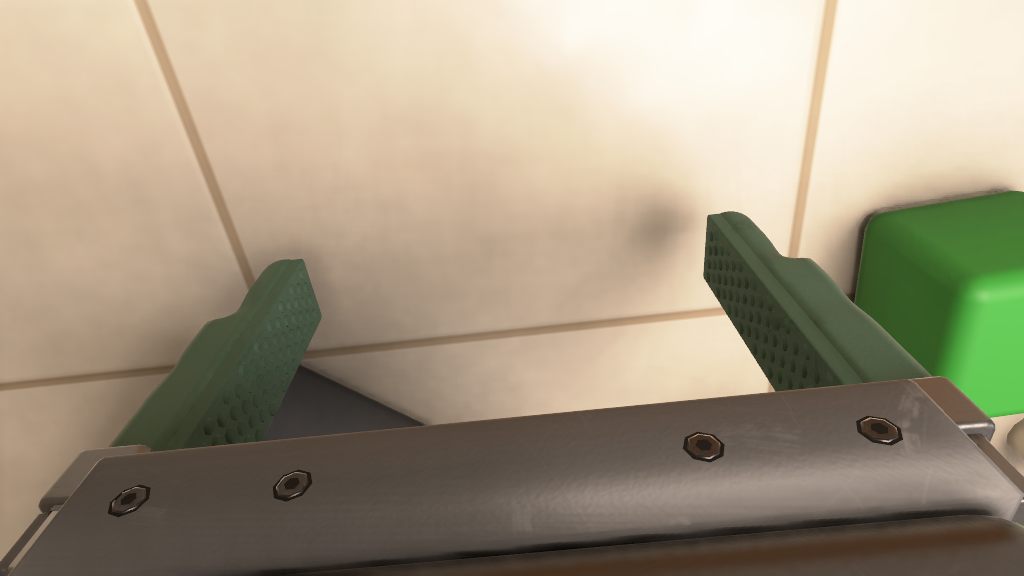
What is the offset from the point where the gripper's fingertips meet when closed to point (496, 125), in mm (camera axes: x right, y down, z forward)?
(-3, -41, 4)

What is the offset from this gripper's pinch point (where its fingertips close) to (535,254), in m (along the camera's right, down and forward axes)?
(0.009, -0.005, 0.026)

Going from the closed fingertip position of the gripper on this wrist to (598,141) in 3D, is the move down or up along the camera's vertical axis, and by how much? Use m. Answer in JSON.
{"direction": "up", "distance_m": 0.038}

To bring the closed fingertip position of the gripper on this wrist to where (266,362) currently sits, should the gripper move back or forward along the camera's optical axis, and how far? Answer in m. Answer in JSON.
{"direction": "back", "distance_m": 0.033}

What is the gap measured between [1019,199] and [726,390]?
0.107 m

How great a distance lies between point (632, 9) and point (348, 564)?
14.7 cm

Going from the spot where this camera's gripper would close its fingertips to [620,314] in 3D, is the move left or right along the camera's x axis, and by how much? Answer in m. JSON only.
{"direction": "right", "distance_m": 0.039}

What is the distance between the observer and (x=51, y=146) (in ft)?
0.552

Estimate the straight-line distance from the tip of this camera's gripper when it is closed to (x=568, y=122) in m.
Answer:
0.046

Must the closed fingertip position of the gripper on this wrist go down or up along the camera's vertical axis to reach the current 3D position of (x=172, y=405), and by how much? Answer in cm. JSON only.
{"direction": "down", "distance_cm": 2.8}

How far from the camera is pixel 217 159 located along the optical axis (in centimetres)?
17.1

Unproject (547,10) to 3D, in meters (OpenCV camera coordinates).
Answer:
(0.009, -0.073, 0.153)

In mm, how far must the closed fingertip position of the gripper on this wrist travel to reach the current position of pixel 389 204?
45

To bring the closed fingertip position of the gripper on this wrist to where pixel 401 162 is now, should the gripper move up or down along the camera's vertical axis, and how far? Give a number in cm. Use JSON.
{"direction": "up", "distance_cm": 3.2}

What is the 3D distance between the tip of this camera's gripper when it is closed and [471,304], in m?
0.039

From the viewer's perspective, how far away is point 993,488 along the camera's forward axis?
0.198 feet

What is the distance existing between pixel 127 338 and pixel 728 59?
0.215 meters

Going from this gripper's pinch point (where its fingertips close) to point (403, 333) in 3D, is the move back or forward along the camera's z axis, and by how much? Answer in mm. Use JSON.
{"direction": "forward", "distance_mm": 40}

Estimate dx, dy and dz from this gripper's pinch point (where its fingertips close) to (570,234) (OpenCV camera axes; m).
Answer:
(0.020, -0.011, 0.023)

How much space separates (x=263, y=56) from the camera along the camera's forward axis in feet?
0.516
